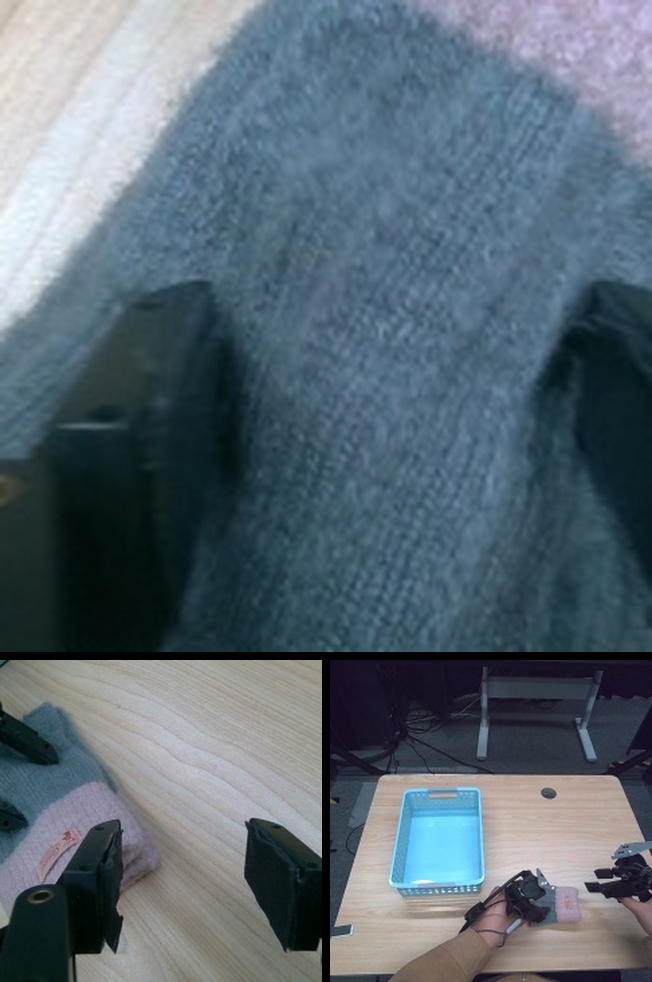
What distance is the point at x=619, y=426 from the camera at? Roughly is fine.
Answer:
88 millimetres.
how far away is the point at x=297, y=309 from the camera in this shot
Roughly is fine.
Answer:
105 millimetres.
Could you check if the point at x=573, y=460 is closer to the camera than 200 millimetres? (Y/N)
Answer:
Y.
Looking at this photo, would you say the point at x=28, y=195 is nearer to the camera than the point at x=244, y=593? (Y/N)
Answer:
N.
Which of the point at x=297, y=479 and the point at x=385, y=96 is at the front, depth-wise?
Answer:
The point at x=297, y=479.
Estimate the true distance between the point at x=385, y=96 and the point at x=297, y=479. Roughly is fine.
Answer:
57 millimetres.
